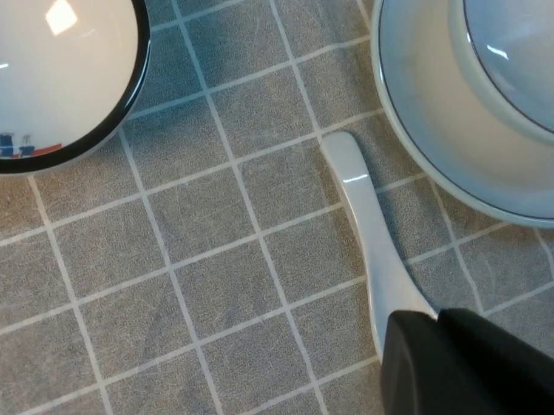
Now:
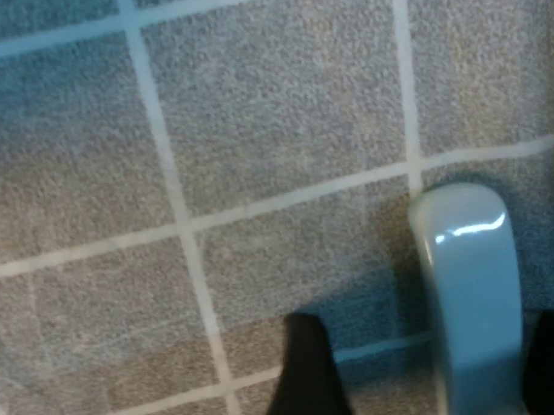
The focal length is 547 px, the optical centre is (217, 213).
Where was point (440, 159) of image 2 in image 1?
[327, 129]
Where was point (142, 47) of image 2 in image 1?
[212, 100]
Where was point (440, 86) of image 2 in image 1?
[319, 104]
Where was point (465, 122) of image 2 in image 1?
[332, 115]
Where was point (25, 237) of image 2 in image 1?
[175, 170]
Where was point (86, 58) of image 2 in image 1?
[194, 105]
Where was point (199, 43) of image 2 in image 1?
[231, 96]
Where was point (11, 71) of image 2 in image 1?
[169, 111]
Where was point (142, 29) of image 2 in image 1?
[211, 94]
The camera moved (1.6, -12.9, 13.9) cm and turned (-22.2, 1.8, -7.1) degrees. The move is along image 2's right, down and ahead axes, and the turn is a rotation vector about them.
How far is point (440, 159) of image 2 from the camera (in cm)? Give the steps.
In image 1: (327, 129)
Lens distortion: small
Without the rotation = (327, 129) rotated by (22.2, -1.8, 7.1) degrees = (349, -96)
Shift in y = -96 - 159 = -255 px
Pixels from centre = -96 - 213 = -309 px
Depth = (focal length · move down - pixels from centre · move ahead) / shift = (547 · (-12.9) - (-309) · 13.9) / (-255) = (-7056.3 - (-4295.1)) / (-255) = -2761.2 / (-255) = 10.8 cm
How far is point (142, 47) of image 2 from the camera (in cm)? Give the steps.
In image 1: (212, 100)
Lens distortion: small
Without the rotation = (212, 100) rotated by (22.2, -1.8, 7.1) degrees = (224, -155)
Shift in y = -155 - 47 = -202 px
Pixels from centre = -155 - 213 = -368 px
Depth = (focal length · move down - pixels from centre · move ahead) / shift = (547 · (-12.9) - (-368) · 13.9) / (-202) = (-7056.3 - (-5115.2)) / (-202) = -1941.1 / (-202) = 9.6 cm
